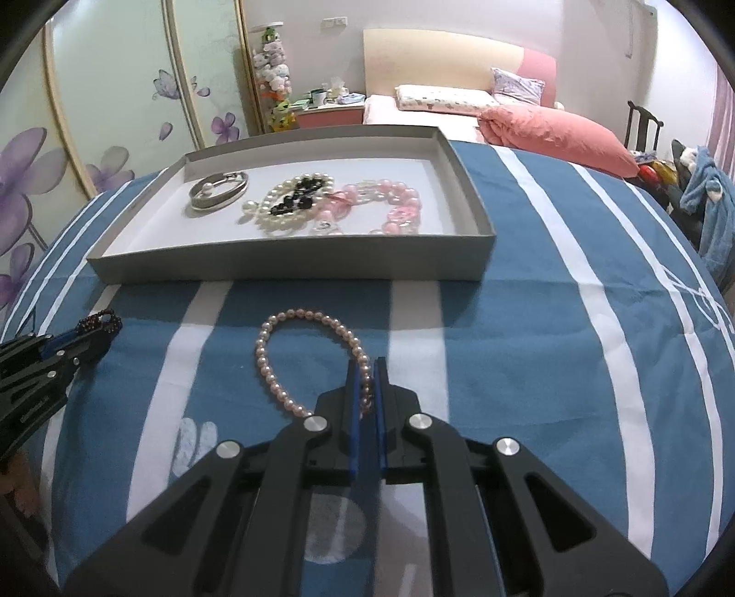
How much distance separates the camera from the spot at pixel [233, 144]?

Around 284 millimetres

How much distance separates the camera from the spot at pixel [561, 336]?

Around 134 millimetres

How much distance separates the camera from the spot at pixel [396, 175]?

Around 249 millimetres

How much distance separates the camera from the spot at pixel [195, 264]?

Around 159 millimetres

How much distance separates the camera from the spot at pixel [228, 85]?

Around 1319 millimetres

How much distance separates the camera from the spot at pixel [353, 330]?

Around 146 millimetres

